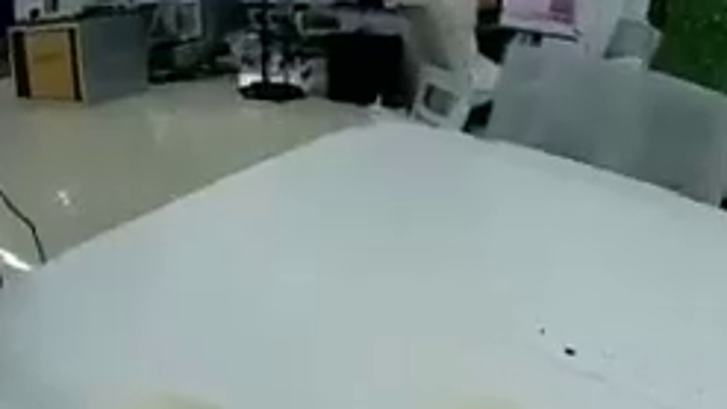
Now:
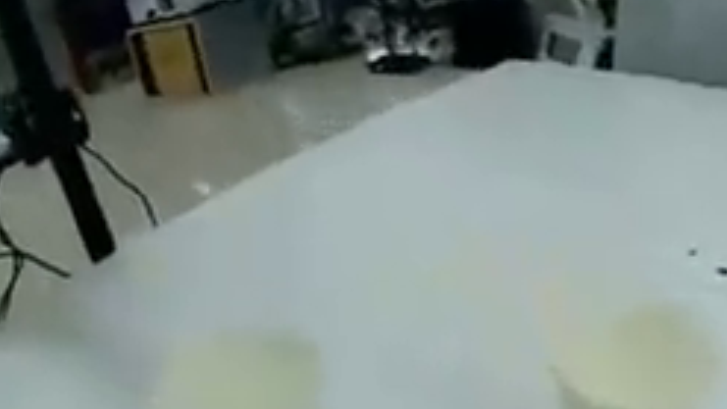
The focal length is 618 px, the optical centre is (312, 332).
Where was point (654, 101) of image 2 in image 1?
[523, 175]
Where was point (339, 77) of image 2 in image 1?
[211, 99]
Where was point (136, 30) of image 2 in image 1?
[18, 28]
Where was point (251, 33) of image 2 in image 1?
[131, 45]
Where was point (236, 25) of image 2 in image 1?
[118, 34]
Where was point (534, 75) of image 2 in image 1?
[413, 138]
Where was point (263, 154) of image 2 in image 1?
[128, 170]
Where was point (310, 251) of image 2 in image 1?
[198, 306]
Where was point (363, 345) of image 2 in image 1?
[251, 405]
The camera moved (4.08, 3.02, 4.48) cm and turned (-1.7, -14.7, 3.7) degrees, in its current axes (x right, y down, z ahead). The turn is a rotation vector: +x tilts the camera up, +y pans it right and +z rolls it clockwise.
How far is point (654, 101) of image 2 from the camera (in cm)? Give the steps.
Match in image 1: (523, 175)
Lens distortion: too large to triangulate
Depth by eye: about 74.4 cm
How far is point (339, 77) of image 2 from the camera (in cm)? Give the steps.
Match in image 1: (211, 99)
Lens distortion: too large to triangulate
Depth by eye: about 417.0 cm
